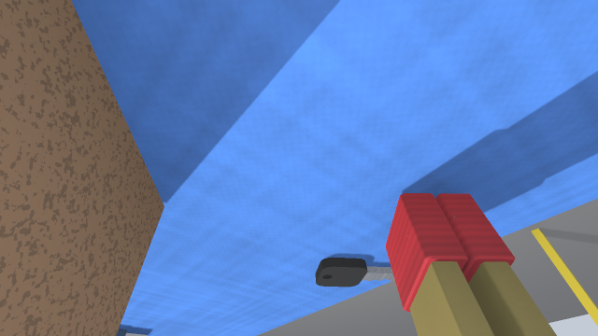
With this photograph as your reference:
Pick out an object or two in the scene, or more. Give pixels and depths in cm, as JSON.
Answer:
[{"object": "key", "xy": [348, 273], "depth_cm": 11.1}]

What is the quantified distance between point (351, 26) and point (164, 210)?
72 millimetres

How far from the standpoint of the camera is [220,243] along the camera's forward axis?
9.9 centimetres

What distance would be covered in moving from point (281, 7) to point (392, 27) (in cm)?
2.0

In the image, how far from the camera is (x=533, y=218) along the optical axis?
0.094 metres

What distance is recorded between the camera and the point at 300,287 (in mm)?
129

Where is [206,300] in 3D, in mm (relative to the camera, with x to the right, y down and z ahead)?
(-45, 64, 136)

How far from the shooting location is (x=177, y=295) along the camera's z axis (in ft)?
0.430

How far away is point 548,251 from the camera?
5.291 feet

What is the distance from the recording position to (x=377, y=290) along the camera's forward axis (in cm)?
233.7

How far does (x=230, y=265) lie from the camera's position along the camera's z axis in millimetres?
111

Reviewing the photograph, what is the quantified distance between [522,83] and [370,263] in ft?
0.267

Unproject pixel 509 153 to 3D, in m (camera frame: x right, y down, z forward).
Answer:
(0.054, -0.004, 0.072)

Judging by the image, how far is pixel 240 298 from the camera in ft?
0.446

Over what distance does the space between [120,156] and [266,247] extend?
0.196 ft
